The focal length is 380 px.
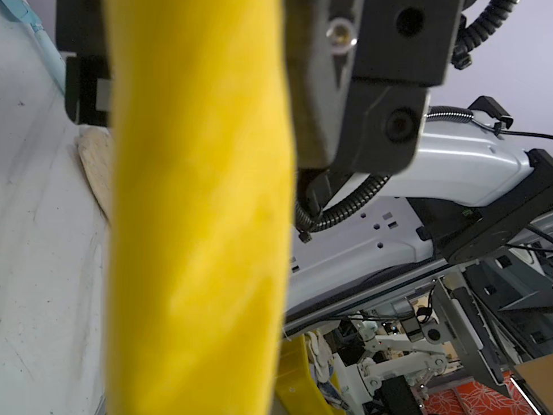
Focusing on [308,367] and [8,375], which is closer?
[8,375]

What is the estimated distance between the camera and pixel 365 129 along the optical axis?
0.332 ft

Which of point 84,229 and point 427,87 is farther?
point 84,229

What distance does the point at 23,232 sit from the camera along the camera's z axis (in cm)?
34.7

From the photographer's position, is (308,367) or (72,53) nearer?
(72,53)

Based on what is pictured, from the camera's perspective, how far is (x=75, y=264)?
1.331ft

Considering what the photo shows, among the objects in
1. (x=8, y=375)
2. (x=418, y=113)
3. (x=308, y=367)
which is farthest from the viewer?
(x=308, y=367)

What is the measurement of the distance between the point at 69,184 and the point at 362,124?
0.462 metres

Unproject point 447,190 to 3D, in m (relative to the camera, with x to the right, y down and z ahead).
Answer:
(0.123, -0.013, 0.332)

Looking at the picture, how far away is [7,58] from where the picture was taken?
1.447ft

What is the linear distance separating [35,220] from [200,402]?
42.1 centimetres

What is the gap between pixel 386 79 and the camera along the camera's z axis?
104mm

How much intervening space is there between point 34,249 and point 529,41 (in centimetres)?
77.1

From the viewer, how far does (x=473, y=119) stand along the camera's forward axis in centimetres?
36.3

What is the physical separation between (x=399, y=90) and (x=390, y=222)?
12.81 inches

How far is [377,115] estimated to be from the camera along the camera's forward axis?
101 mm

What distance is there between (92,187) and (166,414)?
20.75 inches

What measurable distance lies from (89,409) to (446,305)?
69.9 centimetres

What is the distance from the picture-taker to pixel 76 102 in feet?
0.345

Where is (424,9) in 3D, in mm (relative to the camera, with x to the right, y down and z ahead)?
(34, -45, 103)

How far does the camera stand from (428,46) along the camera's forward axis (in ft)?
0.340

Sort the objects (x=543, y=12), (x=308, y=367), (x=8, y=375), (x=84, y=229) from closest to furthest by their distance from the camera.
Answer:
(x=8, y=375) < (x=84, y=229) < (x=543, y=12) < (x=308, y=367)

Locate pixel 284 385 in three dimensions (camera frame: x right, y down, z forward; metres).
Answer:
(0.008, 0.340, 0.824)
